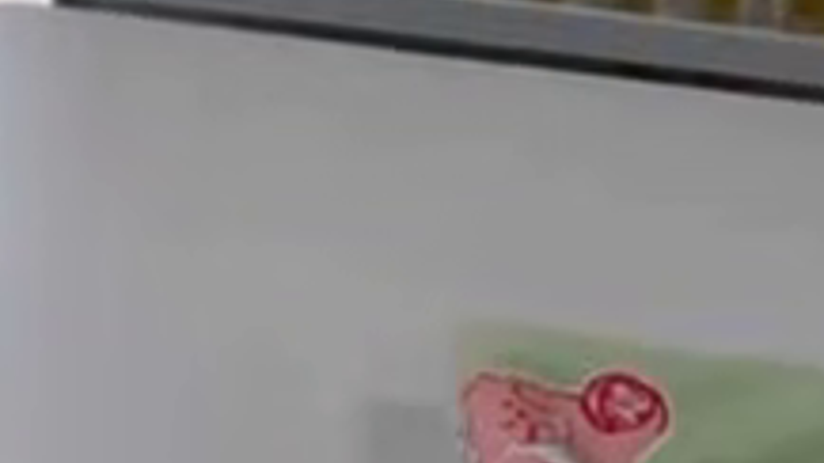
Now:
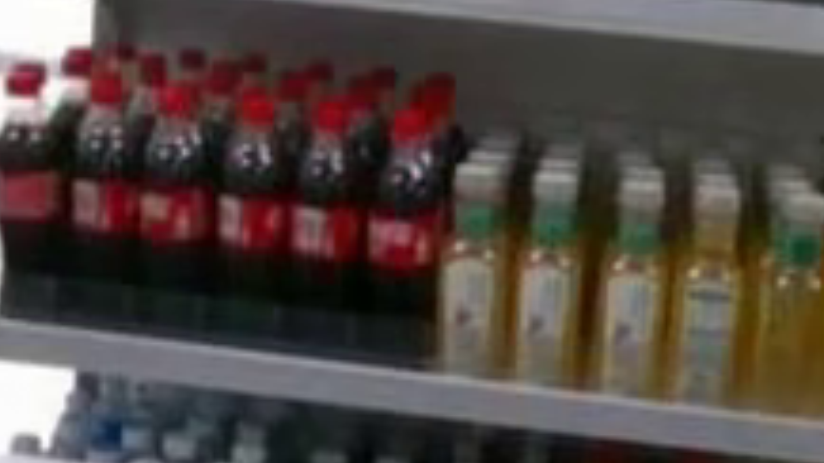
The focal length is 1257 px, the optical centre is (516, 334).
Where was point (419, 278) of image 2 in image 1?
out of view
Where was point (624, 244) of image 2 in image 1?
out of view
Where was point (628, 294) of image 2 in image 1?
out of view
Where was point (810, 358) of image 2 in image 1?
out of view
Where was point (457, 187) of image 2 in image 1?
out of view
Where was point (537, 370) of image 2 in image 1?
out of view
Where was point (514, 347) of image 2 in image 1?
out of view
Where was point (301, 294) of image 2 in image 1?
out of view
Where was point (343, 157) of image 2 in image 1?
out of view
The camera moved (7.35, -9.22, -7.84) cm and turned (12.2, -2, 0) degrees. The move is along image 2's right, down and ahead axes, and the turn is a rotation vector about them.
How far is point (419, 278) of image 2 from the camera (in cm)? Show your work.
Same point in image 1: out of view, so can't triangulate
Depth by eye ≈ 113.9 cm
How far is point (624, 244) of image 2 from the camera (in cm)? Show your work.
Same point in image 1: out of view, so can't triangulate
Depth by eye ≈ 112.0 cm
